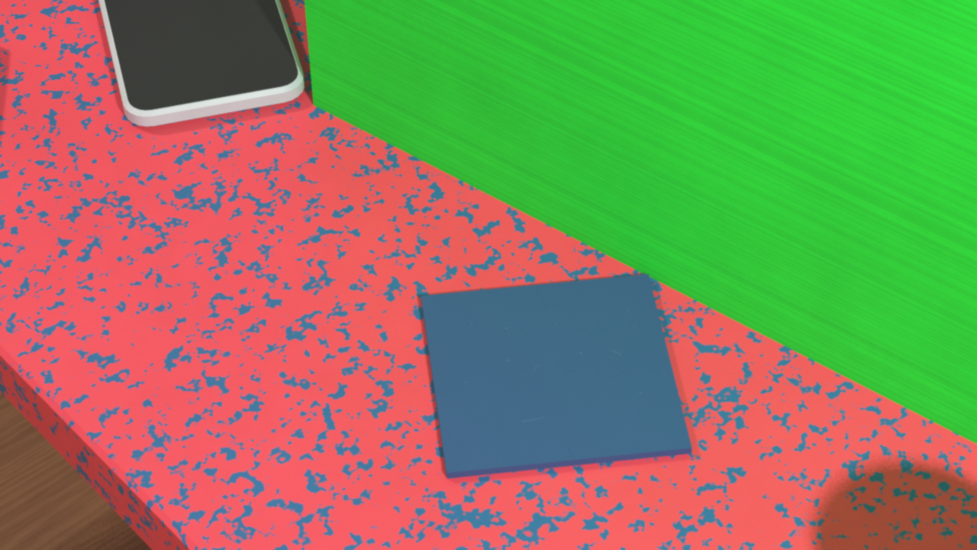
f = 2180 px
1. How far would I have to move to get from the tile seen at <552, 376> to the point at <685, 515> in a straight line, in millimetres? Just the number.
72
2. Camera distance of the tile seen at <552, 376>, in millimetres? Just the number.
754
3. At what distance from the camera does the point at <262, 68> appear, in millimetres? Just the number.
864
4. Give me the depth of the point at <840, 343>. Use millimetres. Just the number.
748
